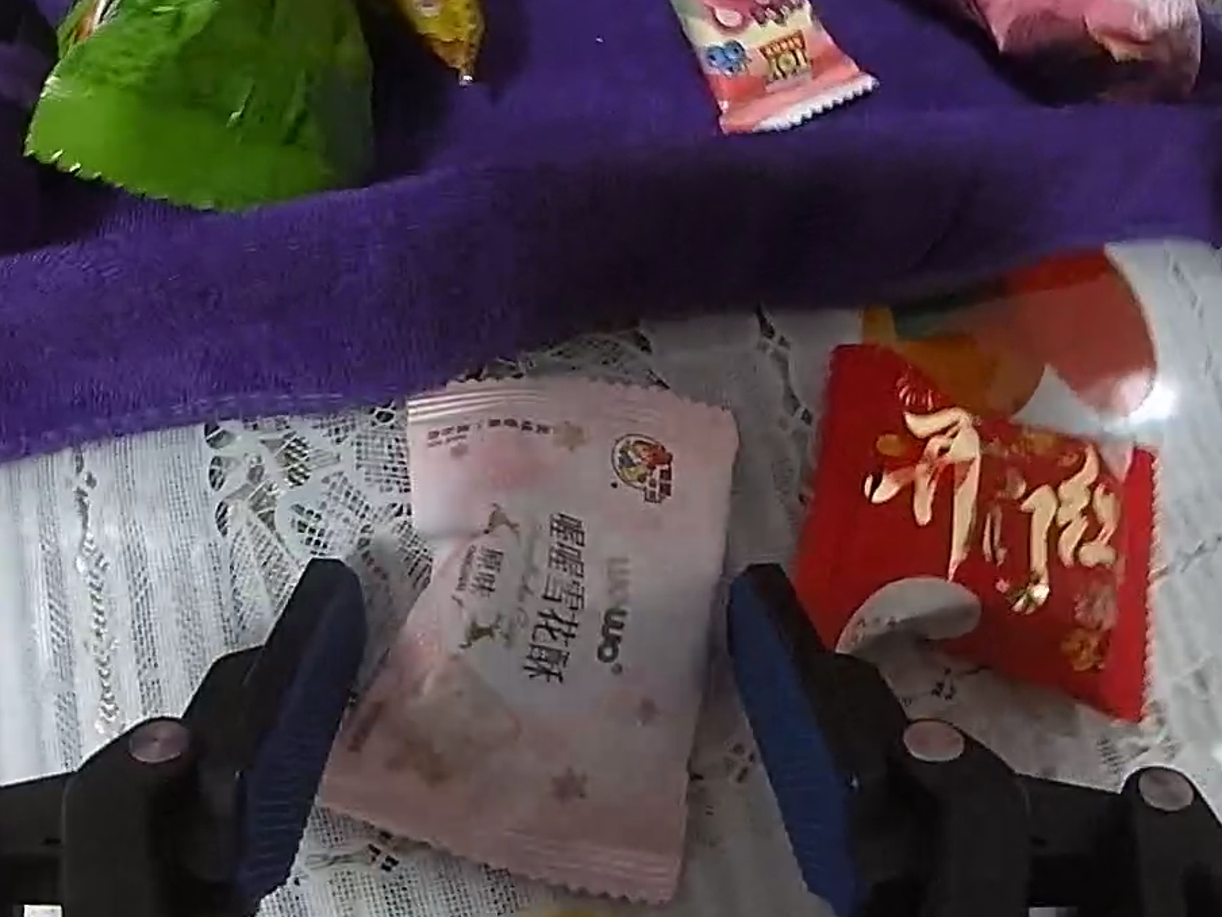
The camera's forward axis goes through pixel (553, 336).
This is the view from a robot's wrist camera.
1. Please state where the pale pink snack packet is relative to the camera as three numbers (x, y, z) in cm, using axes x right, y down, z forward.
(0.0, 3.9, 11.9)
